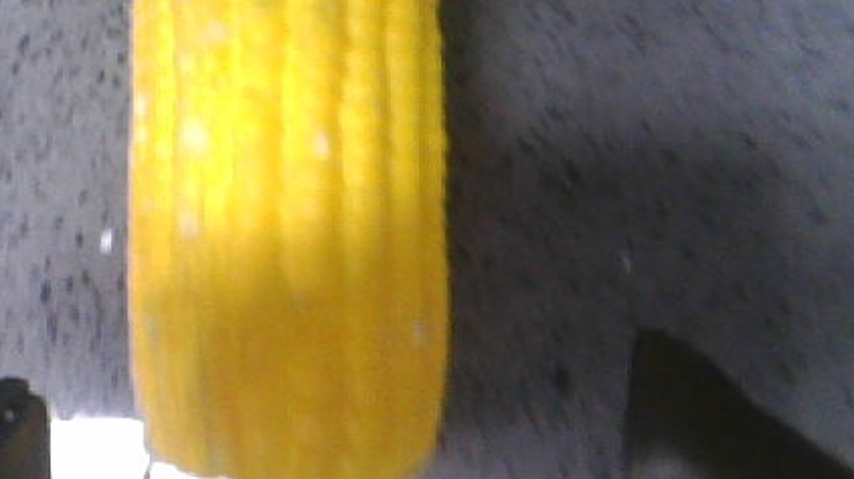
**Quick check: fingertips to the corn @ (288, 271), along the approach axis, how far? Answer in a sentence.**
Projected onto the approach axis, the distance from the fingertips to the corn @ (288, 271) comes to 0.031 m.

